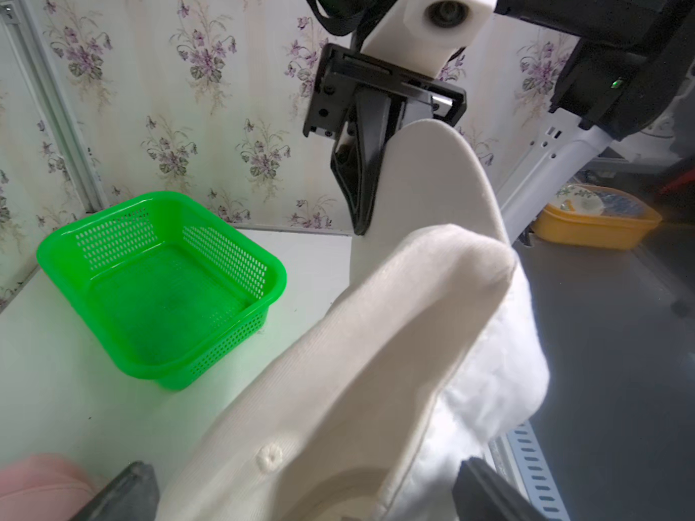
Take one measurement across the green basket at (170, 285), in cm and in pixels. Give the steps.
True size ~ 26.1 cm
Edges: (92, 330), (227, 224)
Apparent size = sqrt((227 - 92)**2 + (330 - 224)**2) = 172 px
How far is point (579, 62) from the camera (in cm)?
37.0
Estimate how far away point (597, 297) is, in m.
0.669
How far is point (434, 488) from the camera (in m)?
0.088
